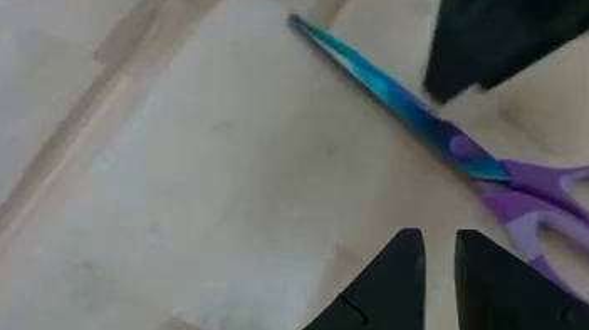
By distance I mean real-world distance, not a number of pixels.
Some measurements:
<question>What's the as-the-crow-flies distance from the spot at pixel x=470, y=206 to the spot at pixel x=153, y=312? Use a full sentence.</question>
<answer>The 3D distance between the spot at pixel x=470, y=206 and the spot at pixel x=153, y=312 comes to 0.130 m.</answer>
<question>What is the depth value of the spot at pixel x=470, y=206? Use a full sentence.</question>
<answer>The distance between the camera and the spot at pixel x=470, y=206 comes out to 0.226 m.</answer>
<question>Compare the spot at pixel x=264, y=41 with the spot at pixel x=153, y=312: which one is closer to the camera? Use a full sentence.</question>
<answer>Weighing the spot at pixel x=264, y=41 against the spot at pixel x=153, y=312 for camera distance, the nearer is the spot at pixel x=153, y=312.</answer>
